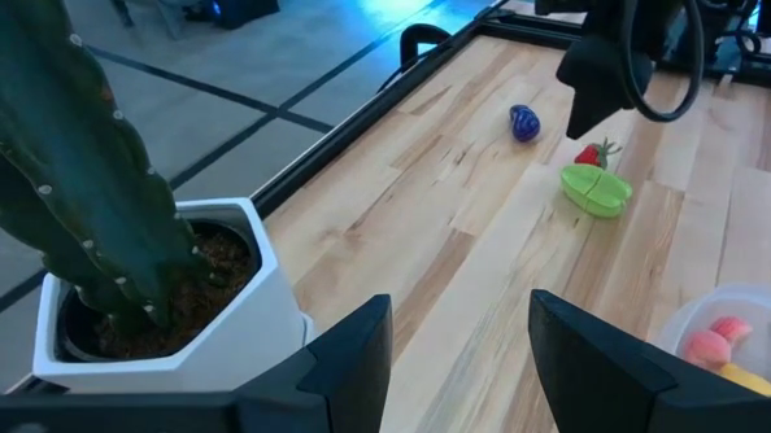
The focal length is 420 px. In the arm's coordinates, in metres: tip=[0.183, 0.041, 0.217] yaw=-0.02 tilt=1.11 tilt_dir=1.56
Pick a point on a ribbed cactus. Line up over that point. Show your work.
Ribbed cactus: at (87, 208)
Where the gripper would land: below the image
Error right in the image ≈ -0.155 m
Error up in the image ≈ 0.072 m
Image right, in the arm's axes = (cos(yaw), sin(yaw)) = (cos(-0.02), sin(-0.02)) = (1.000, -0.020)
Image up, in the arm's axes = (-sin(yaw), cos(yaw)) = (0.020, 1.000)
Move = error right · image right + error up · image up = -0.155 · (1.000, -0.020) + 0.072 · (0.020, 1.000) = (-0.154, 0.075) m
Target = tip + move = (0.183, 0.041) + (-0.154, 0.075) = (0.029, 0.116) m
Distance to move = √((-0.154)² + 0.075²) = 0.171 m
Lined up before moving (within 0.02 m)? 0.171 ≥ 0.02, so no
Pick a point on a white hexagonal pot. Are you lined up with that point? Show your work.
White hexagonal pot: at (261, 329)
Where the gripper would land: below the image
Error right in the image ≈ -0.111 m
Error up in the image ≈ 0.077 m
Image right, in the arm's axes = (cos(yaw), sin(yaw)) = (cos(-0.02), sin(-0.02)) = (1.000, -0.020)
Image up, in the arm's axes = (-sin(yaw), cos(yaw)) = (0.020, 1.000)
Move = error right · image right + error up · image up = -0.111 · (1.000, -0.020) + 0.077 · (0.020, 1.000) = (-0.109, 0.079) m
Target = tip + move = (0.183, 0.041) + (-0.109, 0.079) = (0.074, 0.120) m
Distance to move = √((-0.109)² + 0.079²) = 0.135 m
Lined up (within 0.02 m)? 0.135 ≥ 0.02, so no
